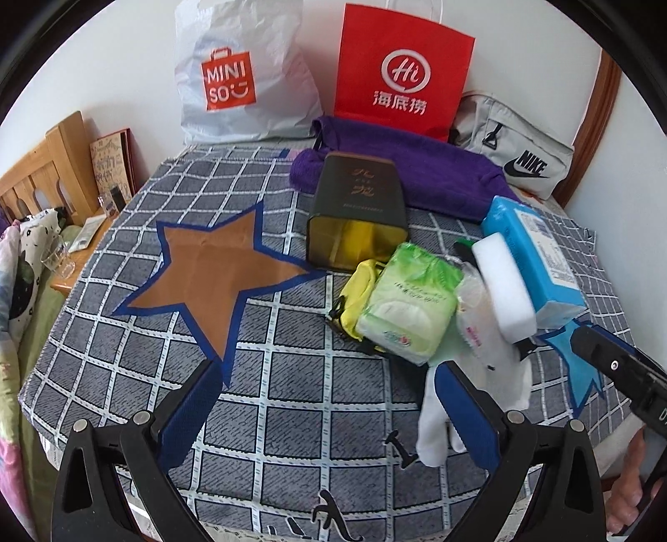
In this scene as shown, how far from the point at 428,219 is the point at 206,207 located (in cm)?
26.9

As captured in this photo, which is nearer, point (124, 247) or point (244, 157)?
point (124, 247)

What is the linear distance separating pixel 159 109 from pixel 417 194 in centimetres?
64.4

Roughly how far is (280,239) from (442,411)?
8.00 inches

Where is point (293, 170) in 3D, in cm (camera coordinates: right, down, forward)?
(-4.3, -14.1, 27.9)

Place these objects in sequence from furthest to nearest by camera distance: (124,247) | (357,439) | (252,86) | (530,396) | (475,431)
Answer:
(252,86) → (124,247) → (530,396) → (357,439) → (475,431)

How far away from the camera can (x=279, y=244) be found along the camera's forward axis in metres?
0.240

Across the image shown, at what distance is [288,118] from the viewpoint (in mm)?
345

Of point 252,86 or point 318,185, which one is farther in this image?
point 252,86

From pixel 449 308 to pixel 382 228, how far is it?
3.00 inches

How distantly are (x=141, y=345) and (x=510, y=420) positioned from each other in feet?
0.777

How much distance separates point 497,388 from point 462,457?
2.30 inches

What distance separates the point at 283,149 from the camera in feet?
1.191

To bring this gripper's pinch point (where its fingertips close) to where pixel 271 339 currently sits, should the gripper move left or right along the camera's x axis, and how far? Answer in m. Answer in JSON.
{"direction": "left", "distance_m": 0.043}

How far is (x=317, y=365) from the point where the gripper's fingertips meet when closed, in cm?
5.0

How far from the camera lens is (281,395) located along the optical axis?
6.38 inches

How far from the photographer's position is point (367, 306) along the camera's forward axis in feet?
0.536

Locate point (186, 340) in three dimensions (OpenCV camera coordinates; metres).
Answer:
(-0.111, 0.039, 0.175)

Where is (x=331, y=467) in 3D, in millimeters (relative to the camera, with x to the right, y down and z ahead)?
(1, 115, 137)

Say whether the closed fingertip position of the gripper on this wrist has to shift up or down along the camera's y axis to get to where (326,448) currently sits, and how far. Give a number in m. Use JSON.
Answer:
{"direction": "down", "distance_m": 0.068}

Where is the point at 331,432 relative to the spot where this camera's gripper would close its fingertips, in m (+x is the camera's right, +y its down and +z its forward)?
(0.001, 0.059, 0.021)

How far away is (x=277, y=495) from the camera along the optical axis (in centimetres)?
12.1

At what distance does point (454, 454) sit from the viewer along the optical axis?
145 millimetres

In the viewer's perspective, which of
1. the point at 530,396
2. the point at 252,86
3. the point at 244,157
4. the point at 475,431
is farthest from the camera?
the point at 244,157

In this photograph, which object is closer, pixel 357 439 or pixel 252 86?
pixel 357 439

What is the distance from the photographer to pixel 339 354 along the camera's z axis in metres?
0.183

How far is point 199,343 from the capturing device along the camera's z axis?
6.92 inches
